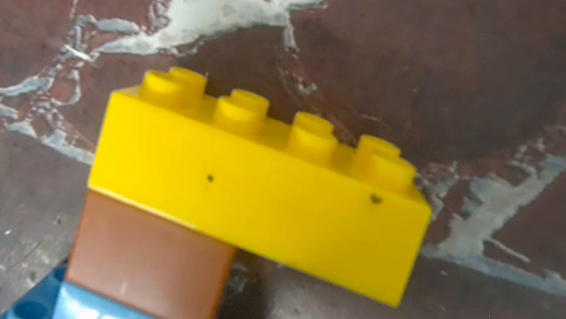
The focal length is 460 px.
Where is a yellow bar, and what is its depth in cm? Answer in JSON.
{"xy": [322, 204], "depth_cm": 8.7}
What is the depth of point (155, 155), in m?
0.089
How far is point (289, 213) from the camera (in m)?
0.088
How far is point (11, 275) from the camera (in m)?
0.131
